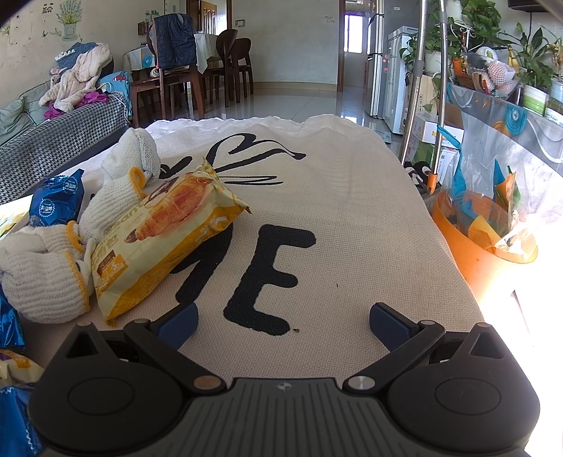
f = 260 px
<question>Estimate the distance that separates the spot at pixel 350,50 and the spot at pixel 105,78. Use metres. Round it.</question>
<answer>3.5 metres</answer>
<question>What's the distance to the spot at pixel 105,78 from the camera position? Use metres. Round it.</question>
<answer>1.3 metres</answer>
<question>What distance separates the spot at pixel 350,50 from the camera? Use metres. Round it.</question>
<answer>3.2 metres</answer>
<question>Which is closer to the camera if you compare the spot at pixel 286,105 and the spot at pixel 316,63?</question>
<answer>the spot at pixel 286,105</answer>
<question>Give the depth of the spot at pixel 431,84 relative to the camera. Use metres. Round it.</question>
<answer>0.9 metres</answer>
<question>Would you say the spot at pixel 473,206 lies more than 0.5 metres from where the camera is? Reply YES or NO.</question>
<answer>NO</answer>
